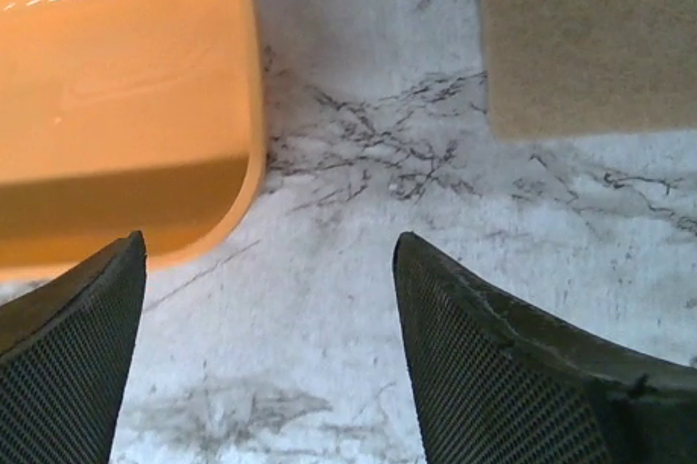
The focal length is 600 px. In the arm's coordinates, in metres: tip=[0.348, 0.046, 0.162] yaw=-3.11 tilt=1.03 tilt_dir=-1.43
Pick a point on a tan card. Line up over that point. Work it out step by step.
Tan card: at (600, 21)
Going straight down, the gripper lands at: (323, 258)
Gap right in the picture ~ 0.131 m
Gap up in the picture ~ 0.107 m
Picture right, in the arm's axes = (cos(yaw), sin(yaw)) = (cos(-3.11), sin(-3.11)) = (-1.000, -0.032)
Picture up, in the arm's axes = (-sin(yaw), cos(yaw)) = (0.032, -1.000)
Move = gap right * picture right + gap up * picture up = 0.131 * (-1.000, -0.032) + 0.107 * (0.032, -1.000) = (-0.128, -0.111) m
Goal = tip + move = (0.348, 0.046) + (-0.128, -0.111) = (0.220, -0.065) m
Length of the move = sqrt((-0.128)**2 + (-0.111)**2) = 0.169 m
Lined up already (within 0.02 m)? 0.169 >= 0.02, so no
